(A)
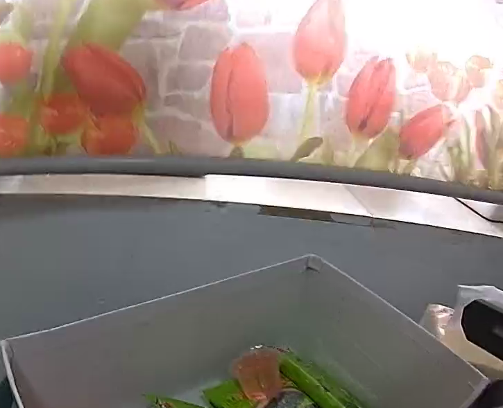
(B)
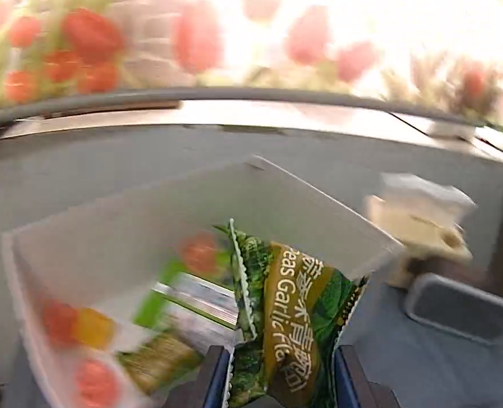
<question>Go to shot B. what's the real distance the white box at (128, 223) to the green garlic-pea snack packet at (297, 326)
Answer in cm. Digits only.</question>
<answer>27</answer>
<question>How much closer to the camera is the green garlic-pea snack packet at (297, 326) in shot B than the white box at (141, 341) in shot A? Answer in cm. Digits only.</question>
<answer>19</answer>
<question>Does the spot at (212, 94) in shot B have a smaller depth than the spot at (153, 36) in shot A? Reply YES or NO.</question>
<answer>NO</answer>
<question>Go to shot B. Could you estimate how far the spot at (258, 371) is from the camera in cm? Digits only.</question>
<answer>10</answer>
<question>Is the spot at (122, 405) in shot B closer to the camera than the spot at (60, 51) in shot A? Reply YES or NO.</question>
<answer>YES</answer>
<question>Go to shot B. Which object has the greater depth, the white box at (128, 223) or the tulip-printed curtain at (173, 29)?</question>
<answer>tulip-printed curtain</answer>
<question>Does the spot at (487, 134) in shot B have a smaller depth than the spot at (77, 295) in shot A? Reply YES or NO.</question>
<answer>NO</answer>
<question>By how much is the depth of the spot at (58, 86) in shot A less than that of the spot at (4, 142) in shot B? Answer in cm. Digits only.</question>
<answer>6</answer>
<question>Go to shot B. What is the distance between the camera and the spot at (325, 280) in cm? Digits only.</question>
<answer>12</answer>
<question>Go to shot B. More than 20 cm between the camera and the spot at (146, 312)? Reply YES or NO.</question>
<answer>YES</answer>
